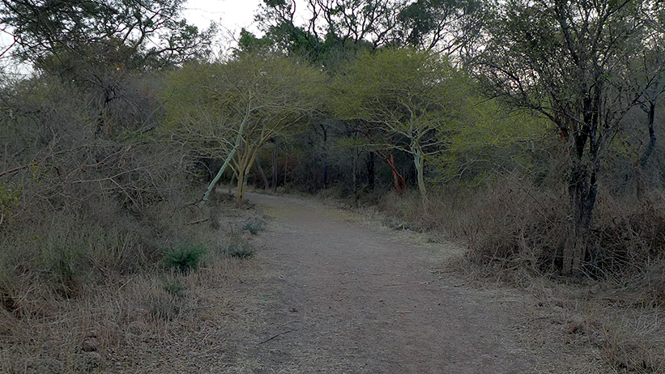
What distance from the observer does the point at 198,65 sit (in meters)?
20.0

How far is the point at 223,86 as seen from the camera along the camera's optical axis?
19.0m

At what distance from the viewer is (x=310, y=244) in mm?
13557

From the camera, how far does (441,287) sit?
868 cm

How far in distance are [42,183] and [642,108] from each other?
1381 cm

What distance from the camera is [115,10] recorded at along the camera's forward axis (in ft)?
16.0

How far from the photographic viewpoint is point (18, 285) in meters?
6.14

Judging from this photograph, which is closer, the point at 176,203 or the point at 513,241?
the point at 513,241

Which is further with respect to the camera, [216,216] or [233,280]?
[216,216]

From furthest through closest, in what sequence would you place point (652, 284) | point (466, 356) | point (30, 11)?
1. point (652, 284)
2. point (466, 356)
3. point (30, 11)

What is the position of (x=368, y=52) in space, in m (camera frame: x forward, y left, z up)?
(25.01, -1.53, 5.75)

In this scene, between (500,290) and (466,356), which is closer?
(466,356)

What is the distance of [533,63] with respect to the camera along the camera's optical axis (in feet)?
28.4

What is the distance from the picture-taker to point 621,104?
28.4 feet

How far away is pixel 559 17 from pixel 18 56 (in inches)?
271

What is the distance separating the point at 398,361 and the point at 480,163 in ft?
47.2

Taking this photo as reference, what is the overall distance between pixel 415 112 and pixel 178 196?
12.1 meters

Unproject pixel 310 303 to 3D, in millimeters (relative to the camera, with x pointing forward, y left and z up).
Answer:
(7694, 275, -1486)

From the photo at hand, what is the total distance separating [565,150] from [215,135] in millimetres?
11993

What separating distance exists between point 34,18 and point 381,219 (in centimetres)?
1587

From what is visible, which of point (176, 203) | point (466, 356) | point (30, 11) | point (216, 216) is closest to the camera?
point (30, 11)

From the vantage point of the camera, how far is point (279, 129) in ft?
80.3

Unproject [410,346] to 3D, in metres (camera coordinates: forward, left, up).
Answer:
(5.84, -0.76, -1.56)
